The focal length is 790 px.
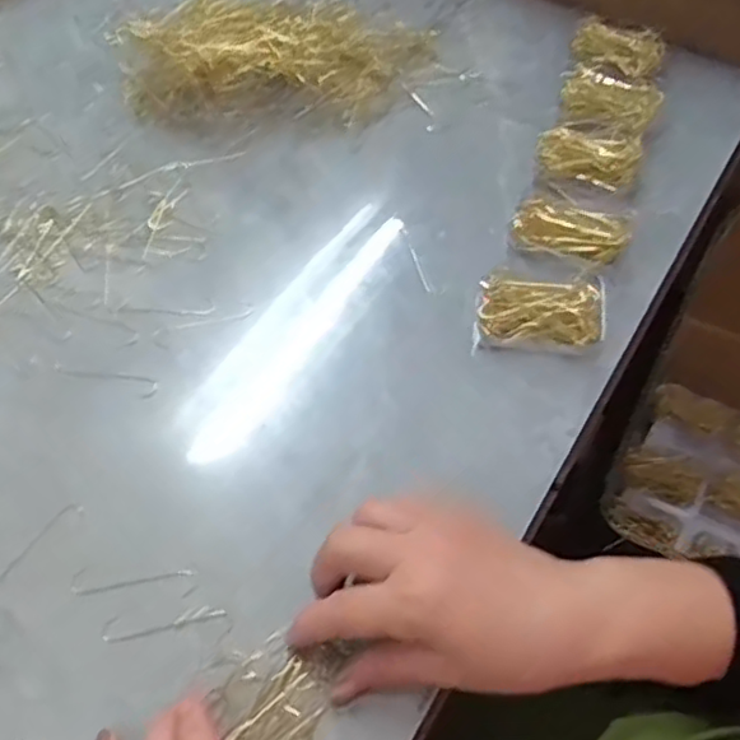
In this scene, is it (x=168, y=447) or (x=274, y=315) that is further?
(x=274, y=315)

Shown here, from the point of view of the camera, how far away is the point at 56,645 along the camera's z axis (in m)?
0.394

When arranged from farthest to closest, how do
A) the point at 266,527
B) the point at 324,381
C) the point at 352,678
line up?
the point at 324,381 → the point at 266,527 → the point at 352,678

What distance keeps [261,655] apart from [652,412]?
1.859 feet

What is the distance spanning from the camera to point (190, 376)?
0.481 meters

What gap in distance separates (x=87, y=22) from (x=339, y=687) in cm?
57.9

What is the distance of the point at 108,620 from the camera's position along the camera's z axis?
0.400 metres

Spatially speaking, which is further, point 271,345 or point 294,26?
point 294,26

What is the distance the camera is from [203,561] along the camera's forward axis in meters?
0.418

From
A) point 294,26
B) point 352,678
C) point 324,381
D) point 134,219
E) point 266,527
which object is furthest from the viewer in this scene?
point 294,26

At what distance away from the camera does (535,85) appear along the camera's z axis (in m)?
0.636

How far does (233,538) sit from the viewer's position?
42.6 centimetres

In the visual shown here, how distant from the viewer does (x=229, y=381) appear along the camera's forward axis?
1.576ft

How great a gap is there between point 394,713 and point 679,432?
55.1 centimetres

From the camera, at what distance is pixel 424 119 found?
0.619 m

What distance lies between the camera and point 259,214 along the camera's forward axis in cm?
55.8

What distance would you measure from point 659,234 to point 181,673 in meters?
0.402

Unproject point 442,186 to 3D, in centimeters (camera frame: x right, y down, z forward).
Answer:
(5.1, -12.9, 55.5)

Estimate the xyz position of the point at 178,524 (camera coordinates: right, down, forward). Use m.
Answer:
(-0.102, 0.083, 0.429)

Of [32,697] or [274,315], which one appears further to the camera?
[274,315]

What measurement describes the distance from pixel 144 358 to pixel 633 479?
1.705 ft

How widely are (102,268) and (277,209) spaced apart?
0.125 m

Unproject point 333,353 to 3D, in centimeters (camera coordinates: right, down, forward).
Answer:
(-2.3, -1.0, 49.3)
